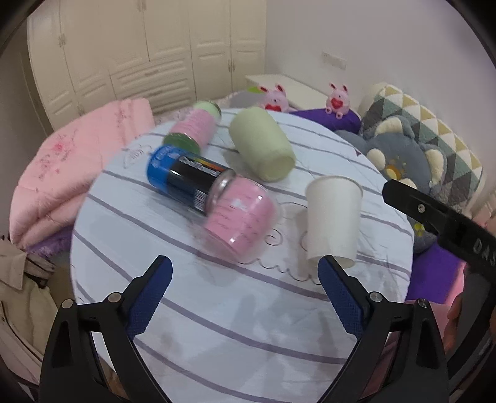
So how far is the pink cup at pixel (x=241, y=217) from the white paper cup at pixel (x=334, y=197)?
(1) 96 mm (2) 192 mm (3) 136 mm (4) 68 mm

1

For my lab report, what is the width of the pink cup at pixel (x=241, y=217)?
(1) 59 mm (2) 24 mm (3) 38 mm

1

Do you know how wide the blue-and-black can at pixel (x=195, y=181) is?
(1) 124 mm (2) 61 mm

2

Depth to the white paper cup at pixel (x=334, y=197), please.
(1) 115 mm (2) 179 mm

2

